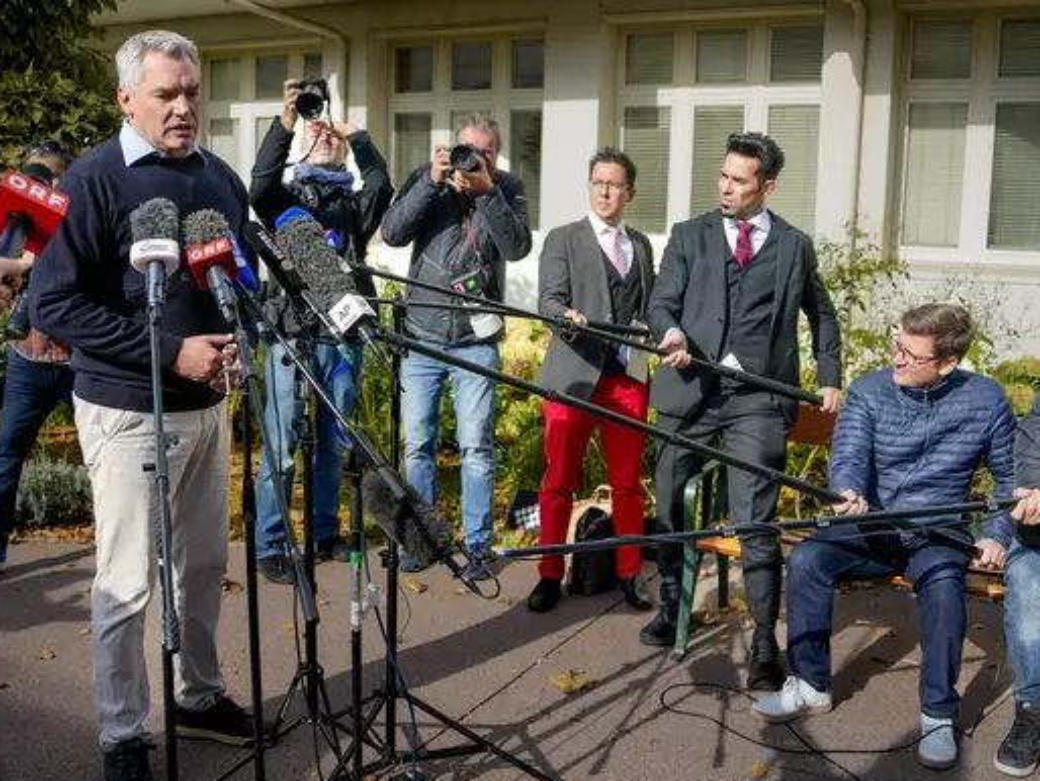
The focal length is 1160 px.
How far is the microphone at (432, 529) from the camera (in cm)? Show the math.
Edge pixels: (377, 466), (479, 594)
Actual size across the line of sight ≈ 37.6 cm
Size in the image = √((479 - 377)² + (594 - 466)²) = 164 px
Distance = focal length · actual size / size in the image = 1160 · 37.6 / 164 = 266.0 cm
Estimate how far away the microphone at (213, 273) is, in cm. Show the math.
Edge pixels: (215, 210), (227, 322)
Actual size across the line of sight ≈ 28.0 cm
Size in the image = √((227 - 215)² + (322 - 210)²) = 113 px
Distance = focal length · actual size / size in the image = 1160 · 28.0 / 113 = 287.4 cm
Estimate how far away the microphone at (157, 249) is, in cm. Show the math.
Edge pixels: (158, 197), (158, 315)
Actual size across the line of sight ≈ 28.9 cm
Size in the image = 315 - 197 = 118 px
Distance = focal length · actual size / size in the image = 1160 · 28.9 / 118 = 284.1 cm
